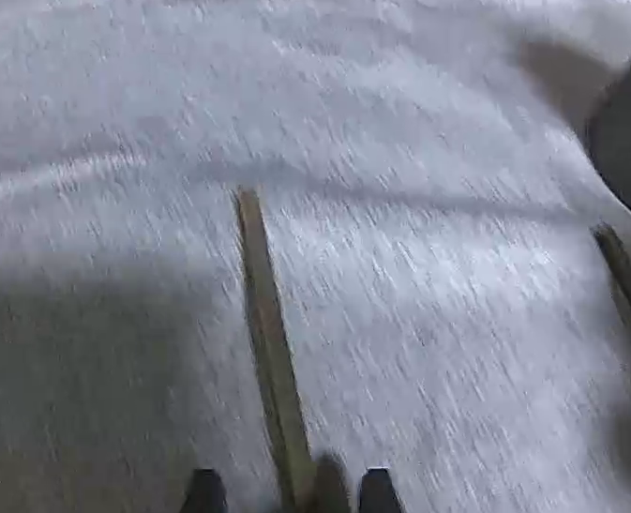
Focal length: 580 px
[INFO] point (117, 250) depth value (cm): 16.0
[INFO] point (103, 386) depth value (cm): 13.9
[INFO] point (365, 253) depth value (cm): 17.6
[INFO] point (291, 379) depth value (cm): 15.0
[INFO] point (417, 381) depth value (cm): 15.7
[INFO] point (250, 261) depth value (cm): 16.7
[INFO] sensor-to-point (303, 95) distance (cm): 21.3
